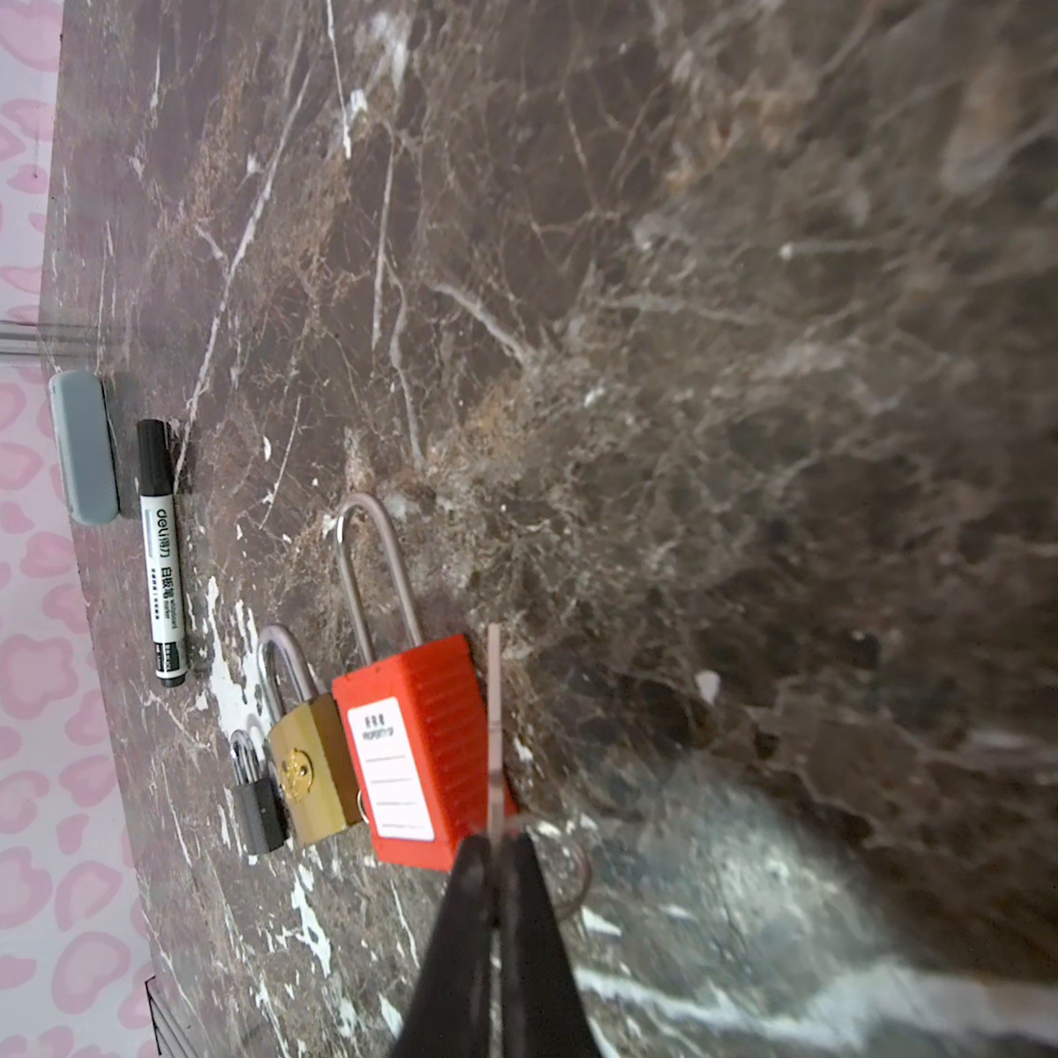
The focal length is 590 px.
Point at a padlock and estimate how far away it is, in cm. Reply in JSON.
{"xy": [310, 747], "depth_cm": 19.0}
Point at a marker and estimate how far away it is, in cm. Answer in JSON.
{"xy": [152, 431], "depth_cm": 31.5}
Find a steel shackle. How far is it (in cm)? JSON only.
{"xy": [363, 501], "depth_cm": 17.2}
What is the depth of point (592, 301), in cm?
10.5
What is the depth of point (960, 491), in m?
0.070
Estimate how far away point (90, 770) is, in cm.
69.5
